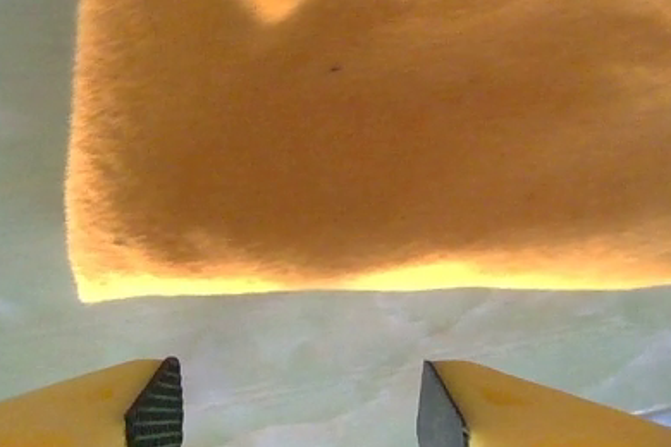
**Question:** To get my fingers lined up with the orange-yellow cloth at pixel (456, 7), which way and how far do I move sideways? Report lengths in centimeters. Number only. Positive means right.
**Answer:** 2.8

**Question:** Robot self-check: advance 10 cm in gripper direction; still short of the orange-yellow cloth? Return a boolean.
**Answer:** false

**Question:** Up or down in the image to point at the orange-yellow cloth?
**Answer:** up

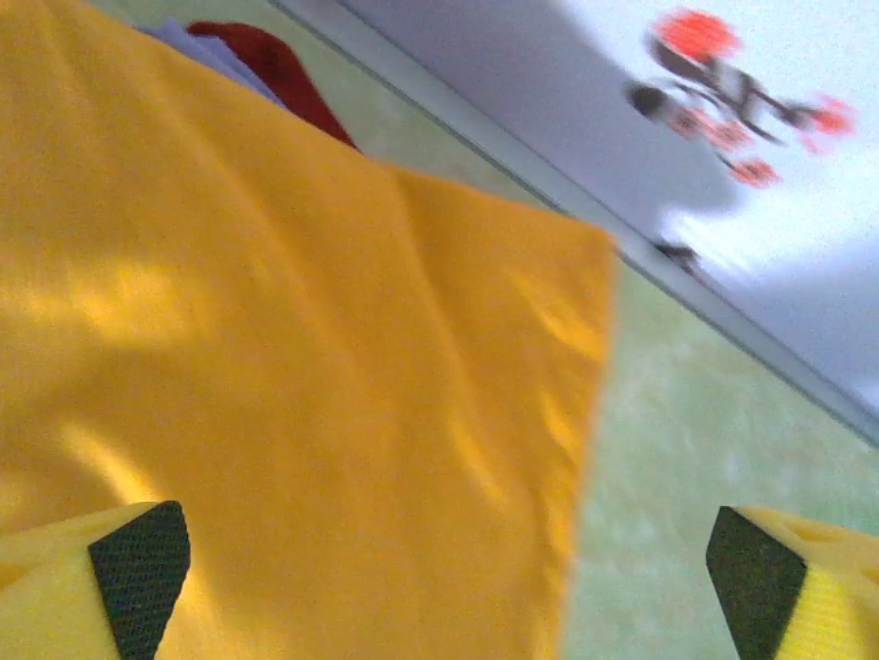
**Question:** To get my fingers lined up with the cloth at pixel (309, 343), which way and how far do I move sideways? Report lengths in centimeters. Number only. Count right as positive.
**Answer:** -4.5

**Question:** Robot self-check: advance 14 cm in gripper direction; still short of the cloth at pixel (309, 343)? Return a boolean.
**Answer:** false

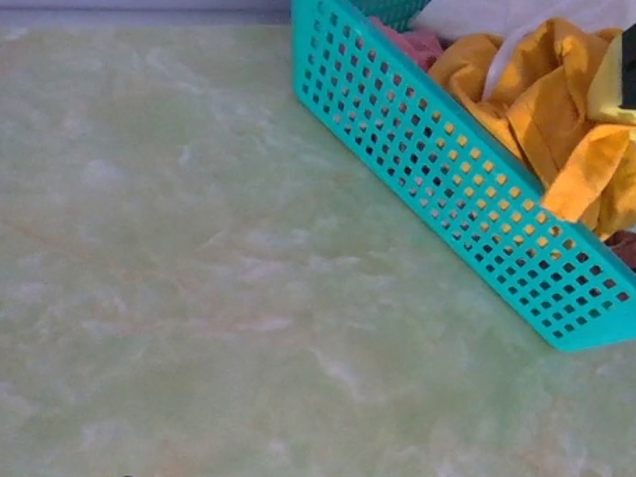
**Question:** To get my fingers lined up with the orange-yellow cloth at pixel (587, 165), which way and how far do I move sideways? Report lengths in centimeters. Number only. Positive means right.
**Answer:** 8.6

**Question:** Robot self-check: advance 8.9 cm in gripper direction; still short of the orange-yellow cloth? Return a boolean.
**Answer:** true

